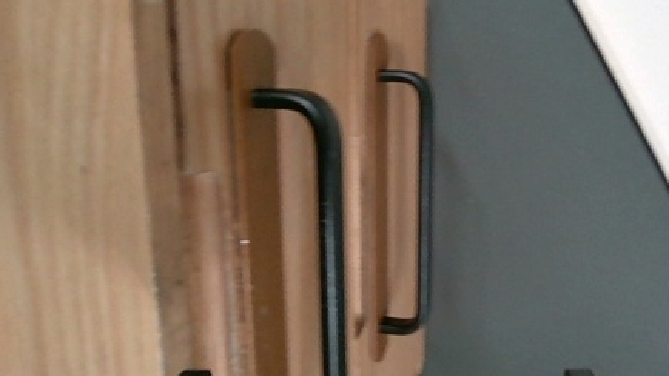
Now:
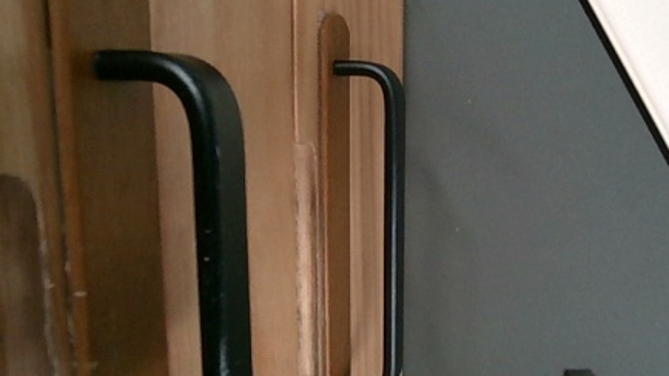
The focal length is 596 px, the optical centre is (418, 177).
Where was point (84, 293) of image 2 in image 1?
[247, 242]
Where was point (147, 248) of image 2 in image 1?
[275, 214]
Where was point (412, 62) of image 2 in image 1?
[433, 60]
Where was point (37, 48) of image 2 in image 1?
[223, 91]
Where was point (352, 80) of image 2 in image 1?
[391, 85]
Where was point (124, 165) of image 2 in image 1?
[264, 161]
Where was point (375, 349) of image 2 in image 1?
[407, 294]
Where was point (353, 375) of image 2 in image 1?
[390, 314]
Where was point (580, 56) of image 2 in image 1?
[574, 56]
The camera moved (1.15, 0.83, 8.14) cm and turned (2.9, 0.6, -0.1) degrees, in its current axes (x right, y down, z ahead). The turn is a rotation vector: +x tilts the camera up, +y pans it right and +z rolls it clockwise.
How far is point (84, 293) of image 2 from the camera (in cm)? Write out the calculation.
Same point in image 1: (247, 242)
Lens distortion: small
With the camera's turn undone = (247, 242) rotated by (-2.9, -0.6, 0.1) degrees = (239, 273)
Disparity in x = 239 - 84 = 155 px
Pixels from centre = 239 - 418 = -179 px
Depth = (focal length × move right - pixels from centre × move ahead) / disparity = (596 × 1.15 - (-179) × 8.14) / 155 = (685.4 - (-1457.06)) / 155 = 2142.46 / 155 = 13.8 cm
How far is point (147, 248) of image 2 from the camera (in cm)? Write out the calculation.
Same point in image 1: (275, 214)
Lens distortion: small
With the camera's turn undone = (275, 214) rotated by (-2.9, -0.6, 0.1) degrees = (268, 244)
Disparity in x = 268 - 147 = 121 px
Pixels from centre = 268 - 418 = -150 px
Depth = (focal length × move right - pixels from centre × move ahead) / disparity = (596 × 1.15 - (-150) × 8.14) / 121 = (685.4 - (-1221)) / 121 = 1906.4 / 121 = 15.8 cm
